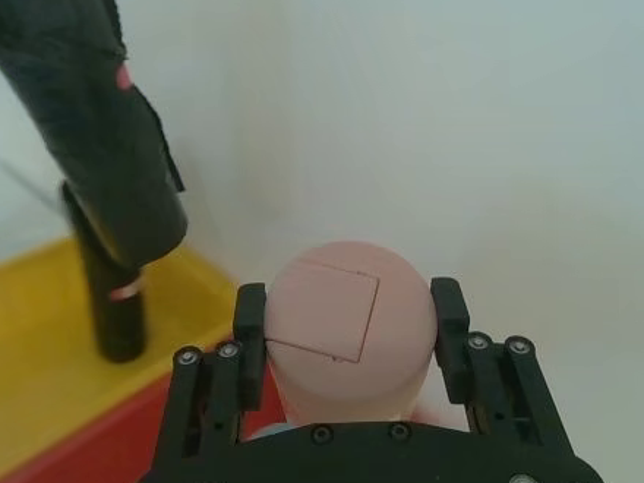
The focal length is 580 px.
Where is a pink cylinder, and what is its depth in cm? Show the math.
Pixel: (344, 332)
Endpoints: (265, 336), (436, 326)
Apparent size = √((436 − 265)² + (336 − 326)²) = 171 px
Actual size ≈ 4.8 cm
Distance from the camera = focal length × actual size / apparent size = 580 × 4.8 / 171 = 16.3 cm
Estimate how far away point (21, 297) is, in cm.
45.4
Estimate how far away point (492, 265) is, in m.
0.312
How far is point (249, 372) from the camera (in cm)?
14.6
